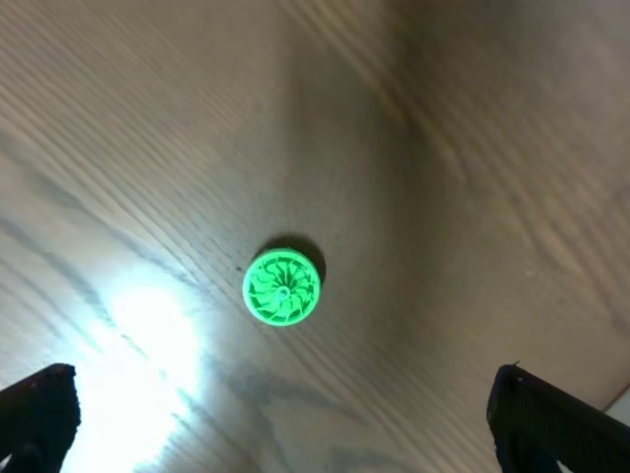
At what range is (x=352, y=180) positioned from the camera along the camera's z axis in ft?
1.000

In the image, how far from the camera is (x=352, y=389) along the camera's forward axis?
323mm

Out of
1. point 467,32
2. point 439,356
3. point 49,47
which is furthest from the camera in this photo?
point 439,356

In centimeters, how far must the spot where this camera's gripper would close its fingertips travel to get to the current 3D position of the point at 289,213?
21.2

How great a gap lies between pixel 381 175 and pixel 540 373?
0.200 m

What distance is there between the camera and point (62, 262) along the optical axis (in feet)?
0.922

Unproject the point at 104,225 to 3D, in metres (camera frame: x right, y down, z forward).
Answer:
(-0.146, -0.008, 0.283)

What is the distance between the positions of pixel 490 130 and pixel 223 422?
0.288 m

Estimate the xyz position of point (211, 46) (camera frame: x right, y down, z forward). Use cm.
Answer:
(-7.0, -12.7, 28.1)

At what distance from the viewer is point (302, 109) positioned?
294 millimetres

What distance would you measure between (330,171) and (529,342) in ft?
0.664

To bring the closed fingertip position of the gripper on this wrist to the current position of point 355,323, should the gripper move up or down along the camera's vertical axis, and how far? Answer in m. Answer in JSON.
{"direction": "down", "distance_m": 0.030}

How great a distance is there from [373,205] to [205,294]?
0.136 metres

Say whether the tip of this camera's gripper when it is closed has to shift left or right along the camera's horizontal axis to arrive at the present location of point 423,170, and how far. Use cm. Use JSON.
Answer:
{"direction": "right", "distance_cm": 8.6}

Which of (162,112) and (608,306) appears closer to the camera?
(162,112)

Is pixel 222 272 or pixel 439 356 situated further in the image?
pixel 439 356

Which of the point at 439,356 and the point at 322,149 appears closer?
the point at 322,149

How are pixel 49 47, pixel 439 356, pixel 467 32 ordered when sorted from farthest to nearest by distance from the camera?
pixel 439 356
pixel 467 32
pixel 49 47

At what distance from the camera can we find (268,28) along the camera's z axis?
0.285 metres

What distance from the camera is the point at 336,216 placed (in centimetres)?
30.6

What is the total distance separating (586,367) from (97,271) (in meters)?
0.376

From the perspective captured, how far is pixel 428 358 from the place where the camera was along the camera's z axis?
12.95 inches

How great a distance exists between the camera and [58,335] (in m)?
0.286

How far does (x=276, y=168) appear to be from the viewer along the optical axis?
11.66 inches

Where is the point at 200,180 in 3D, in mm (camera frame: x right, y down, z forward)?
(-80, -38, 289)

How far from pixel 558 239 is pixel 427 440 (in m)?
0.182

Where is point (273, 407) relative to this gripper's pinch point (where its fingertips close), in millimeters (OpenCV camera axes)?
(-22, 94, 221)
